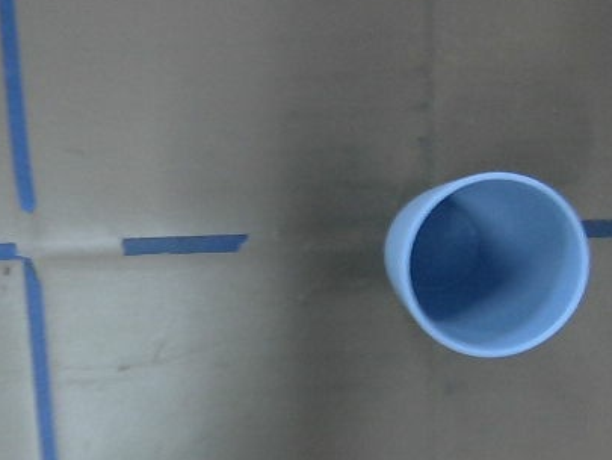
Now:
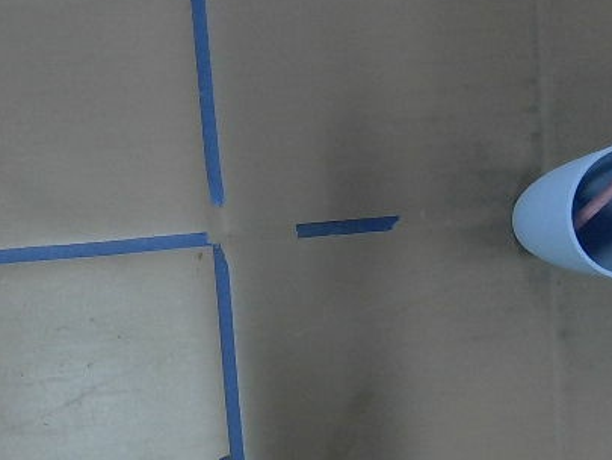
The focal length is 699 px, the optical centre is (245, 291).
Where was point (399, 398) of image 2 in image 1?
[243, 450]
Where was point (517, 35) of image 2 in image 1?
[408, 9]
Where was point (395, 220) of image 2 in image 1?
[243, 239]
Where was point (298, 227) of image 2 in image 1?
[125, 242]
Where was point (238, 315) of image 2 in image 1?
[51, 343]
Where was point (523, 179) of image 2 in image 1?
[406, 195]
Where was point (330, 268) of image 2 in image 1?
[162, 293]
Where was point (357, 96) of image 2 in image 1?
[199, 81]
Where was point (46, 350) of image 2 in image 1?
out of view
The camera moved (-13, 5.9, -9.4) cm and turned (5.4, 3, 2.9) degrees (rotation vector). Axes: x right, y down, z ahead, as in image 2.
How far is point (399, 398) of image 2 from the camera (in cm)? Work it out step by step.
In image 1: (243, 450)
Lens distortion: small
Without the rotation = (243, 450) rotated by (-5.4, -3, -2.9) degrees = (216, 522)
Disparity in x = 216 - 399 = -183 px
Pixels from centre = 216 - 245 = -29 px
Depth = (focal length × move right - pixels from centre × move ahead) / disparity = (699 × (-13) - (-29) × (-9.4)) / (-183) = (-9087 - 272.6) / (-183) = -9359.6 / (-183) = 51.1 cm
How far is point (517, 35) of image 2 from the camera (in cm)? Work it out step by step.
In image 1: (408, 9)
Lens distortion: small
Without the rotation = (408, 9) rotated by (-5.4, -3, -2.9) degrees = (353, 79)
Disparity in x = 353 - 517 = -164 px
Pixels from centre = 353 - 245 = 108 px
Depth = (focal length × move right - pixels from centre × move ahead) / disparity = (699 × (-13) - 108 × (-9.4)) / (-164) = (-9087 - (-1015.2)) / (-164) = -8071.8 / (-164) = 49.2 cm
